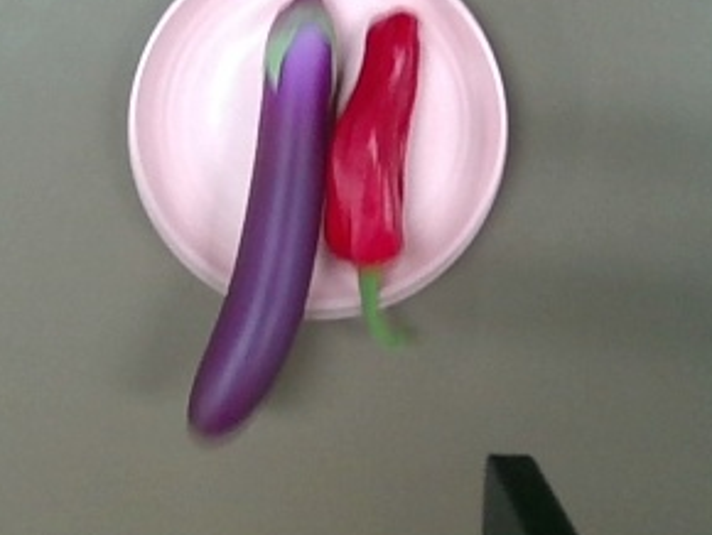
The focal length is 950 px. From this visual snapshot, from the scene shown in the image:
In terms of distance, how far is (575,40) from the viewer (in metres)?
0.506

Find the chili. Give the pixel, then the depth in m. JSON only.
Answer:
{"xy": [371, 153], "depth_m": 0.477}

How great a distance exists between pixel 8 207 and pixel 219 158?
0.424 feet

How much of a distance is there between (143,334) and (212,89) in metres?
0.149

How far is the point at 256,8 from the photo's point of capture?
494 mm

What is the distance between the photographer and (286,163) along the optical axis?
0.471m

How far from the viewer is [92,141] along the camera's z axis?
1.715ft

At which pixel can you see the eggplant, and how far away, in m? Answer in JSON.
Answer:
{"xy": [278, 214], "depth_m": 0.470}

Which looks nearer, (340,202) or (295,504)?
(340,202)

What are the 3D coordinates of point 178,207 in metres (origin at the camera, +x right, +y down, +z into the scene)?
(-0.098, -0.033, 0.514)

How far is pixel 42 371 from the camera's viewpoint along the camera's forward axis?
1.821 feet

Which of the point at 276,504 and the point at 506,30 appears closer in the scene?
the point at 506,30

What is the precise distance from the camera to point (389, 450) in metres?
0.561

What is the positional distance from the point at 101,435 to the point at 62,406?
0.029m

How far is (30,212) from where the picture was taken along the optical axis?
0.533 m

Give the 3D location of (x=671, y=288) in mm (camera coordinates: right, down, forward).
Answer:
(169, 10, 536)

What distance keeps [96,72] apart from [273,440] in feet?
0.766

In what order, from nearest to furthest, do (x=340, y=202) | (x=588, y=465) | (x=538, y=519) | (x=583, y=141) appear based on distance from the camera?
(x=538, y=519) → (x=340, y=202) → (x=583, y=141) → (x=588, y=465)

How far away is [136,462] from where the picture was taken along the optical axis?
56.7cm

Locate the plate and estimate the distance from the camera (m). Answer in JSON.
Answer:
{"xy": [200, 104], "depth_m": 0.507}
